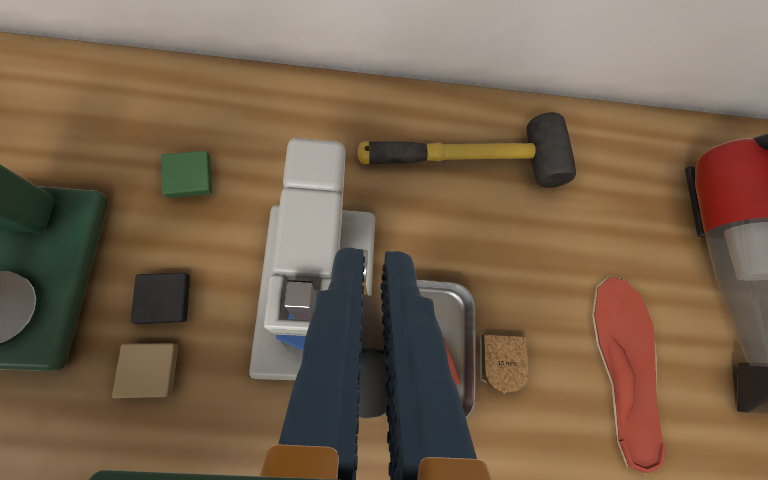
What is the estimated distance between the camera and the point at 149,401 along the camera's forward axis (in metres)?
0.47

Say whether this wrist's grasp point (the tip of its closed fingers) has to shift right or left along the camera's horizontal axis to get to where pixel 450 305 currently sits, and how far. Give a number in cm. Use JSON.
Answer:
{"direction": "right", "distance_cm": 9.5}

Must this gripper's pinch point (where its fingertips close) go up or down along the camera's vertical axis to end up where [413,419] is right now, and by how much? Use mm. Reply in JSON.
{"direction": "down", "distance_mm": 25}

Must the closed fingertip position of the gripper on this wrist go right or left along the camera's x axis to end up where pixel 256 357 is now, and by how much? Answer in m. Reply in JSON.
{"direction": "left", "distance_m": 0.145}

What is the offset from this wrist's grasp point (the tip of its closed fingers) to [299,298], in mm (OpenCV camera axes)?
(-55, 29, 117)

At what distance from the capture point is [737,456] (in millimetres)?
536

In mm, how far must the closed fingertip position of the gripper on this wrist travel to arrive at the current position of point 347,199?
420

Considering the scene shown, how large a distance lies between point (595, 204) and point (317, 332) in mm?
628

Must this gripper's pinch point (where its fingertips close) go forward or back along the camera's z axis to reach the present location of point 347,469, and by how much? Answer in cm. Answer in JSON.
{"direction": "back", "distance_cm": 9.6}

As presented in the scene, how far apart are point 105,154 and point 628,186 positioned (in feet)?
2.55

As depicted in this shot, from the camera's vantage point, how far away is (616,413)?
52.9 cm

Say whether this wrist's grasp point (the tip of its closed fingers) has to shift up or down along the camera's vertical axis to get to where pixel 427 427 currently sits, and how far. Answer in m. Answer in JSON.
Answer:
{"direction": "down", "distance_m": 0.025}

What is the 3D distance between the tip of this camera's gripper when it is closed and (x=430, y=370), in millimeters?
75

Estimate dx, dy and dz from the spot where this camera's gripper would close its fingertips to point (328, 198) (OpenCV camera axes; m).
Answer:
(-0.041, -0.046, 0.162)

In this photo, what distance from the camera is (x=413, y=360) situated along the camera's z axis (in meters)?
0.10

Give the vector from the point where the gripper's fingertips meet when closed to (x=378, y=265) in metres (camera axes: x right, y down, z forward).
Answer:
(-0.003, 0.023, 0.388)

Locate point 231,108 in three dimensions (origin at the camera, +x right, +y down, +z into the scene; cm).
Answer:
(-22.7, -19.5, 60.1)

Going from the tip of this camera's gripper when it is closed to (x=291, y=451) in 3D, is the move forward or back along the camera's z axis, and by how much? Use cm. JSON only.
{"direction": "back", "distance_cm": 9.9}

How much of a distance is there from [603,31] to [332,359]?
0.64m

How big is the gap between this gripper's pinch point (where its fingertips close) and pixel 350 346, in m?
0.07
